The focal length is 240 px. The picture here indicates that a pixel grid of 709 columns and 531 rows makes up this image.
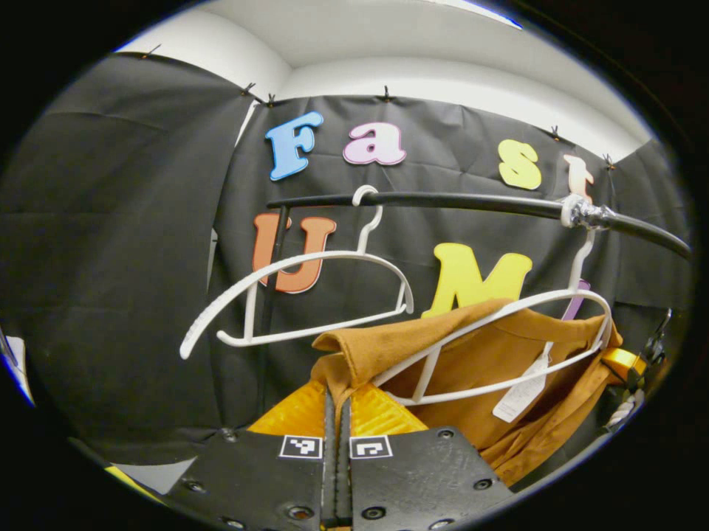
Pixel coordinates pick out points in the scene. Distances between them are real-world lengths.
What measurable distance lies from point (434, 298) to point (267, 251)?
0.57 metres

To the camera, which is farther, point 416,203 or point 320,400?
point 416,203

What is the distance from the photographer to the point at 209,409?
0.71 metres

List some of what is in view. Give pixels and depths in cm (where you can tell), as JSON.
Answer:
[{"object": "brown garment", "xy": [495, 354]}, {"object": "empty white hanger", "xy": [303, 295]}, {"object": "pale tag", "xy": [521, 394]}, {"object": "black rail", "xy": [459, 200], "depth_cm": 19.3}]

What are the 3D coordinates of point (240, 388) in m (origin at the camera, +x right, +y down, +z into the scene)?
(-0.476, 0.587, 0.795)

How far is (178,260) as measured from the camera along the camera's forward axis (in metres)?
0.63

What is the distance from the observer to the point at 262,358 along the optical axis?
384 mm

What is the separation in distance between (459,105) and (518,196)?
0.46m

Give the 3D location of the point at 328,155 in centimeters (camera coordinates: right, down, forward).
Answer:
(-8.7, -43.1, 74.3)

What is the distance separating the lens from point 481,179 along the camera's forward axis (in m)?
0.64

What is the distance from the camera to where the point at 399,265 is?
68.8 cm

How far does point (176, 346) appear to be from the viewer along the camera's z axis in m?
0.63

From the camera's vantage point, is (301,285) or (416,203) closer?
(416,203)

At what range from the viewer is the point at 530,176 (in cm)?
57.8

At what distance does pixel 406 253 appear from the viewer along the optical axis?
68.6 cm

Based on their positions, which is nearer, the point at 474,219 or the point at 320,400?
the point at 320,400

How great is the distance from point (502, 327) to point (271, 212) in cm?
79.6

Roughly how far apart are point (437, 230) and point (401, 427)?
662mm
